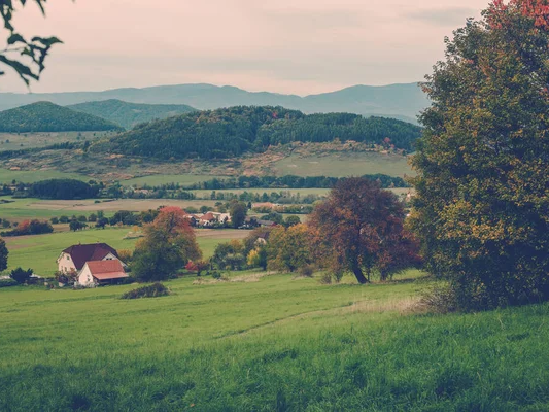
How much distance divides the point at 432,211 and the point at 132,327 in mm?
18109

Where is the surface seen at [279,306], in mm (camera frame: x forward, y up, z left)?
(35814, -7018, -366)

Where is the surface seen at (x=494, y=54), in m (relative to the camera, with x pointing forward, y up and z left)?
(20.66, 6.18, -8.98)

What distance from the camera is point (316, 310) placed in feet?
103

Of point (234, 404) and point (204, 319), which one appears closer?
point (234, 404)

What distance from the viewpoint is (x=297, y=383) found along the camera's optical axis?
10804mm

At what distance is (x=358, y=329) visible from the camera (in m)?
16.7

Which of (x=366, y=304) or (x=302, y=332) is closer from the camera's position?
(x=302, y=332)

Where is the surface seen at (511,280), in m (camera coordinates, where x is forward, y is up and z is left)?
(18.95, -2.79, -8.86)

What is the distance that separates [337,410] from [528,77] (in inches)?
616

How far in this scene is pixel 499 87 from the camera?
772 inches

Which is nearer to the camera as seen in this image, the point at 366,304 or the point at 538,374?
the point at 538,374

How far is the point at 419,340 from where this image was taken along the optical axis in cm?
1362

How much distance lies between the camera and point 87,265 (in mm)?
79565

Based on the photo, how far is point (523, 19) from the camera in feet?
66.9

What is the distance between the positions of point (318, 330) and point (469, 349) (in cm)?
655

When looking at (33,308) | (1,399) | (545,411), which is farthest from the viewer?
(33,308)

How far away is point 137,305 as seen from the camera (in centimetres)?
4374

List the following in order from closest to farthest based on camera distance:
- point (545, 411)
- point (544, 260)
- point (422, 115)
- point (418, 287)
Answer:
point (545, 411)
point (544, 260)
point (422, 115)
point (418, 287)

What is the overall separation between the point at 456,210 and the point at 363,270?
138 ft

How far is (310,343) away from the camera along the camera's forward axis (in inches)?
576

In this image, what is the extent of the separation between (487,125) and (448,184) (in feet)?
13.1

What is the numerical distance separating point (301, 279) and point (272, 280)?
3.64 m
